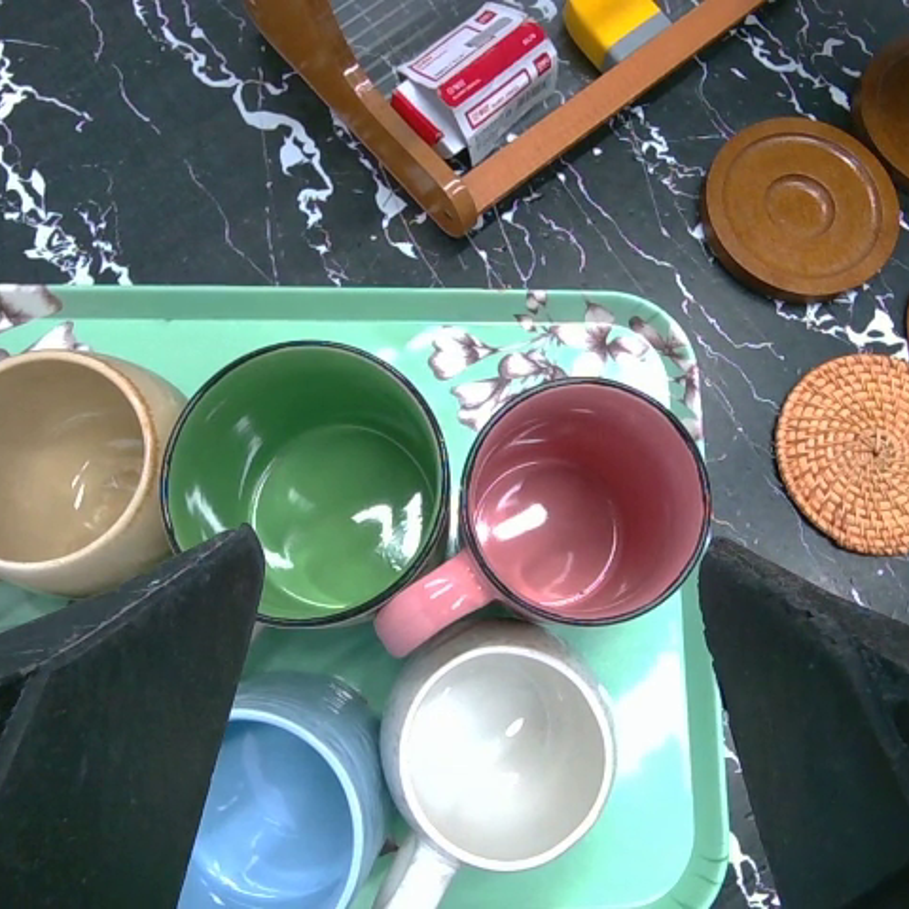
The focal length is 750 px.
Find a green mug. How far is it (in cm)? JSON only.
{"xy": [305, 444], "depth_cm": 35.8}
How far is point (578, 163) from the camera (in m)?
0.418
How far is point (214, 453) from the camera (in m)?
0.292
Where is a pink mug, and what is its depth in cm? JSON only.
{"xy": [584, 487], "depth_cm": 35.9}
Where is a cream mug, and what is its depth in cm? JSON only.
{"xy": [46, 459], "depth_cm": 34.0}
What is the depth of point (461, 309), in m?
0.388
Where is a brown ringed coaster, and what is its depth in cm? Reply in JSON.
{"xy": [798, 203], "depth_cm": 40.9}
